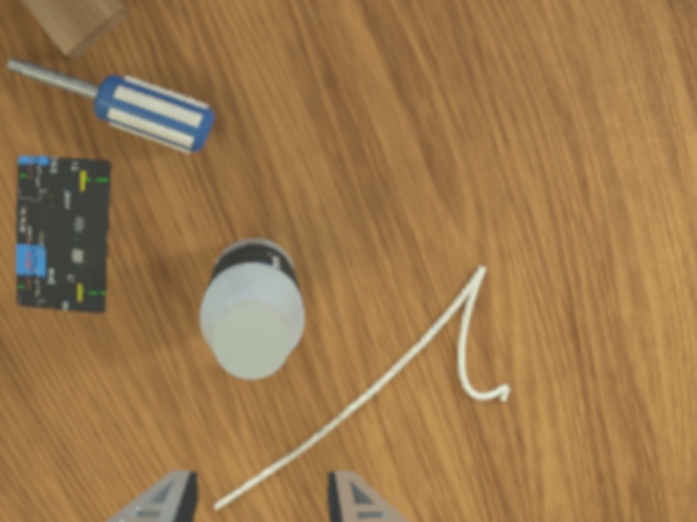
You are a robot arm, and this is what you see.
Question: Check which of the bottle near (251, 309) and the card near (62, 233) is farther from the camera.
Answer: the card

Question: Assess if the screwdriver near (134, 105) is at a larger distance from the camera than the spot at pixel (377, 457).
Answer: nope

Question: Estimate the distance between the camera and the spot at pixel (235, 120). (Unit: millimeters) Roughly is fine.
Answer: ~325 millimetres

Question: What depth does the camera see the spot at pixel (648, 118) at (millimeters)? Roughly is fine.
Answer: ~355 millimetres

